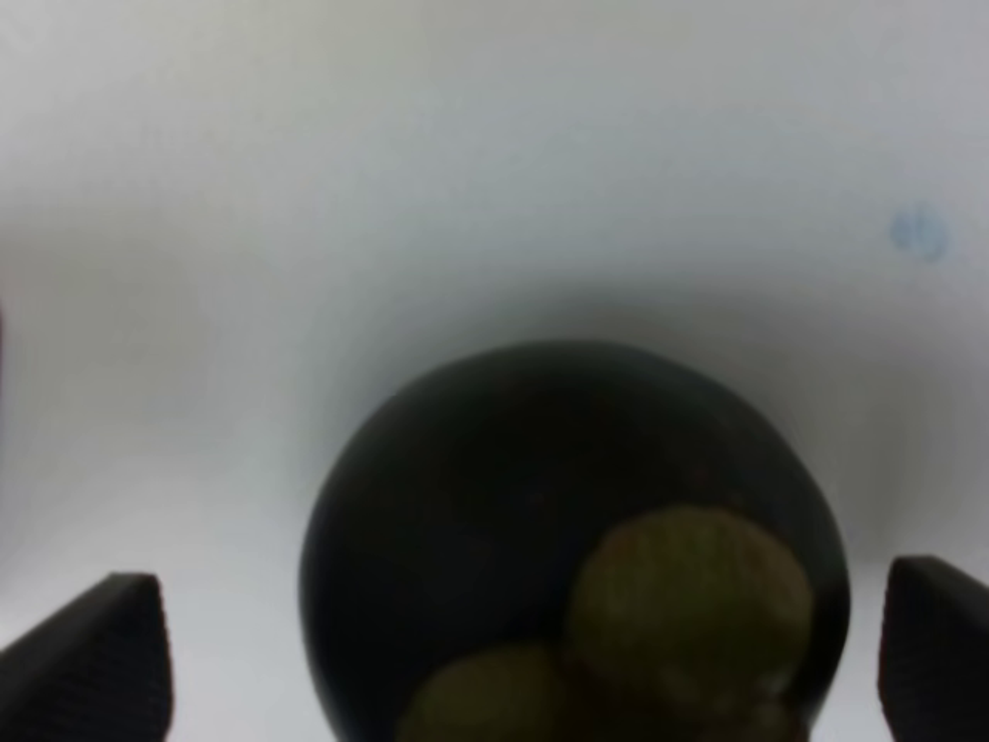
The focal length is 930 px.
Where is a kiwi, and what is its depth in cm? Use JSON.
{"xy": [691, 606], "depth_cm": 8.4}
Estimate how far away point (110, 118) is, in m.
0.137
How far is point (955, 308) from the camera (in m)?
0.123
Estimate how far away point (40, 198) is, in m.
0.142
